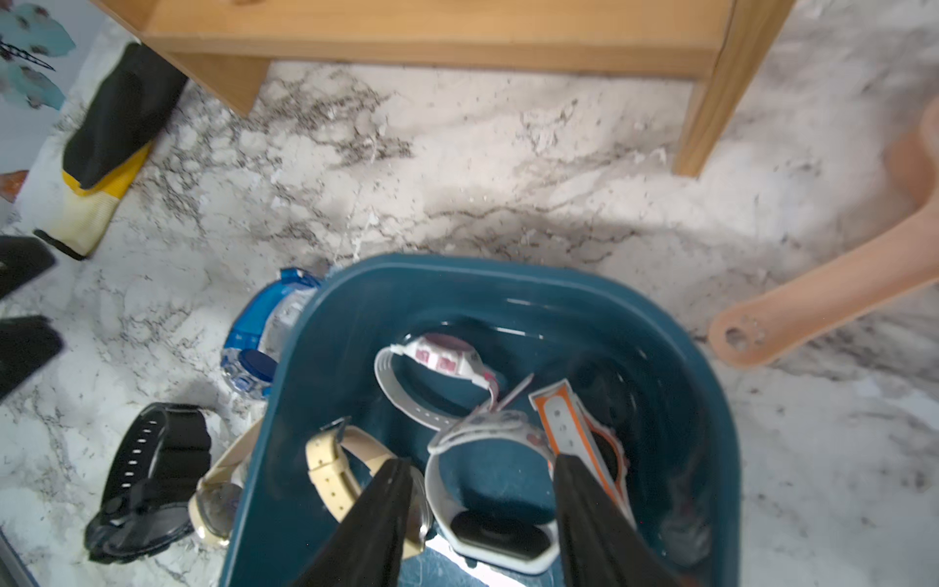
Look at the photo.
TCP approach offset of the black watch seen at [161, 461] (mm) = 68
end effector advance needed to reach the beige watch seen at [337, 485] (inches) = 1.0
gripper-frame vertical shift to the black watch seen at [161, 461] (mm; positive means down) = 83
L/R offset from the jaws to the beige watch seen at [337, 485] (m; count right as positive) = -0.057
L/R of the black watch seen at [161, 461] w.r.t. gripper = left
